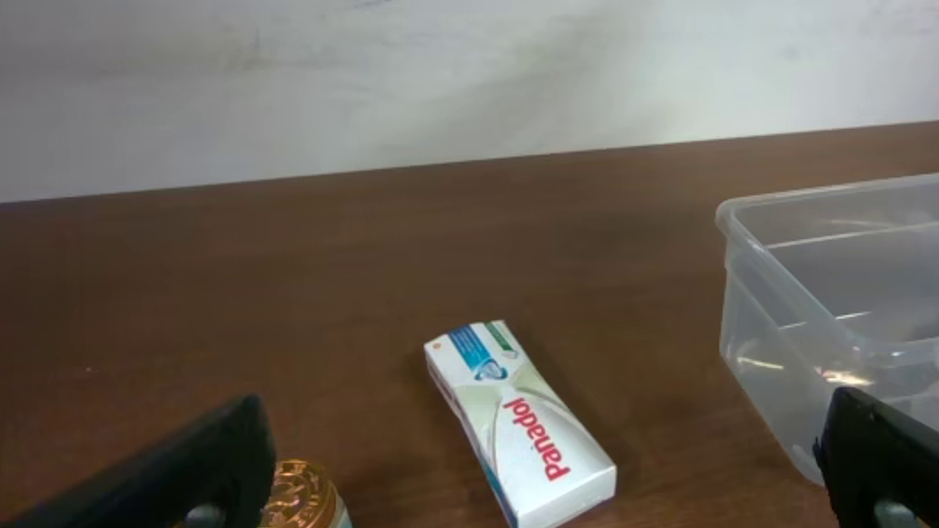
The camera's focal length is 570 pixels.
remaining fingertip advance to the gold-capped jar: 7 centimetres.
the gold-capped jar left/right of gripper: Left.
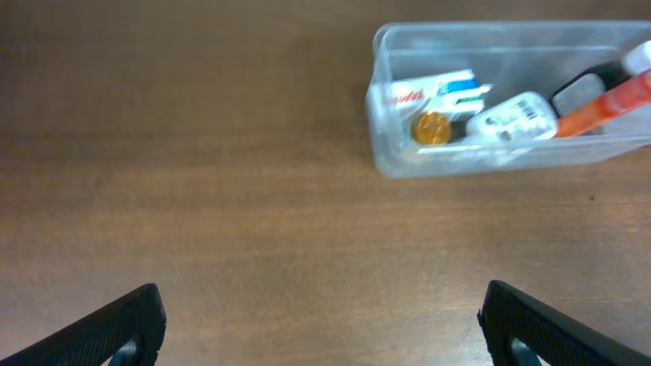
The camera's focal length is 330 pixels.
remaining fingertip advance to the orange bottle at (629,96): 25 centimetres.
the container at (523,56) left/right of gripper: Right.
